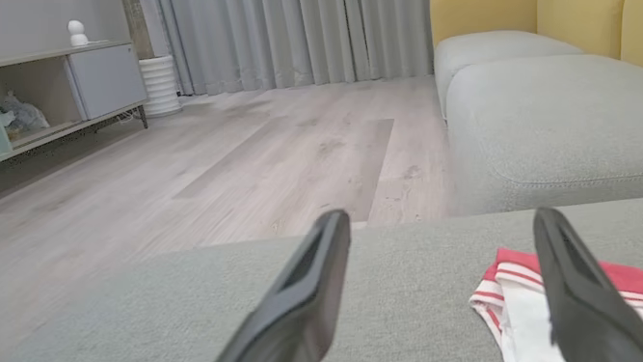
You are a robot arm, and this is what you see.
If I'm looking through this camera, how far away is the surface at (522, 136)? Measure in metres. Format: JSON -> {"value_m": 0.71}
If I'm looking through this camera, how far away is the surface at (379, 216)? Measure in metres. Format: JSON -> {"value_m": 1.34}
If I'm looking through this camera, how far away is the surface at (561, 77)? Measure in metres. Format: JSON -> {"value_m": 1.04}
If I'm looking through this camera, how far away is the surface at (296, 16)? Measure in metres. Format: JSON -> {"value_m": 3.64}
If I'm looking through this camera, how far away is the surface at (419, 233)? Measure in metres. Format: JSON -> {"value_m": 0.44}
If I'm looking through this camera, how far away is the surface at (327, 105)? Measure in metres. Format: JSON -> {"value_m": 2.95}
Depth of the surface at (108, 216) from the viewer? Measure in metres. Format: JSON -> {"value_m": 1.73}
Compute the norm of the vector from the surface at (379, 216) to the surface at (561, 77). Measure in metres. Format: JSON -> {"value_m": 0.62}
